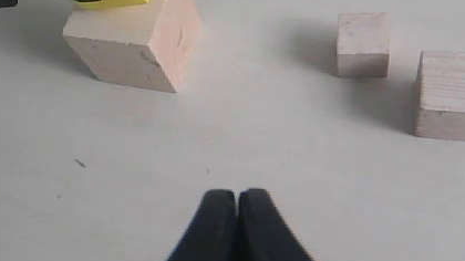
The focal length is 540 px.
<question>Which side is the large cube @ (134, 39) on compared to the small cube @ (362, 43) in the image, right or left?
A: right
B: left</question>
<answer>B</answer>
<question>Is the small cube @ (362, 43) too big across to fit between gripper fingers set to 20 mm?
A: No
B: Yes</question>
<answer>B</answer>
